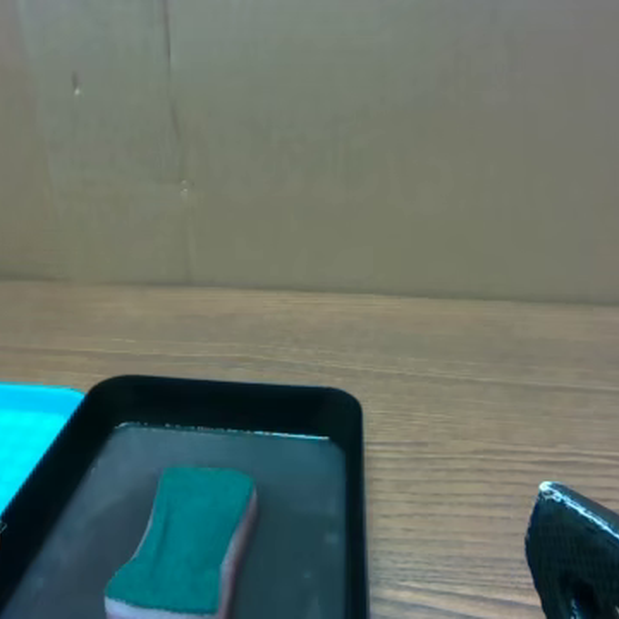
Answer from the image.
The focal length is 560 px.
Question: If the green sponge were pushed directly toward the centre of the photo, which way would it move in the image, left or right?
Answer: right

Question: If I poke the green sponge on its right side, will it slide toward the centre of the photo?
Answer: no

